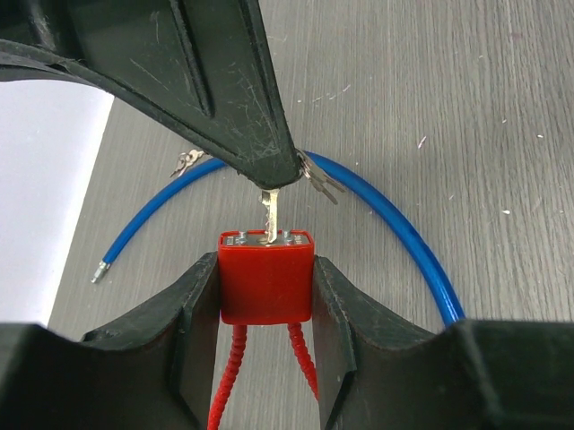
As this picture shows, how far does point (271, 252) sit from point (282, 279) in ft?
0.036

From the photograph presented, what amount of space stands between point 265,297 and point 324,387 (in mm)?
37

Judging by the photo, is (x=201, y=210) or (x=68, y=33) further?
(x=201, y=210)

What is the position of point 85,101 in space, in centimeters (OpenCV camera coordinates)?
(-35.2, -19.8, 65.9)

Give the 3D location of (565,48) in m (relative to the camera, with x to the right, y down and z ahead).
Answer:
(0.170, -0.102, 0.242)

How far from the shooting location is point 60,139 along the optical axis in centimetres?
61.8

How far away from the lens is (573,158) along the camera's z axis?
21.9cm

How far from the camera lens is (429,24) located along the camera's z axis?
0.310m

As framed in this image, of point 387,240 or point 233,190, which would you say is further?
point 233,190

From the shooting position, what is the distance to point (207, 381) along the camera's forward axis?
0.377 feet

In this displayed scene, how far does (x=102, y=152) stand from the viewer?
0.617m

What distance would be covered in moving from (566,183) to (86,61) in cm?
23.9

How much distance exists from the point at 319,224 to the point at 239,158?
0.184m

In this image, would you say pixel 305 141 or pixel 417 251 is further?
pixel 305 141

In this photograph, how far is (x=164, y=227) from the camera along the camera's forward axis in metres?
0.439

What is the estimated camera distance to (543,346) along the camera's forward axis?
0.034 metres

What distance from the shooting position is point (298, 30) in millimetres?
411

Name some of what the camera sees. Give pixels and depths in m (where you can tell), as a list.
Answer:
- glossy blue cable (403, 233)
- red braided cord (225, 376)
- thin silver metal key (272, 213)
- grey wood-grain table (474, 107): 0.263 m
- small red plastic padlock (265, 287): 0.134 m
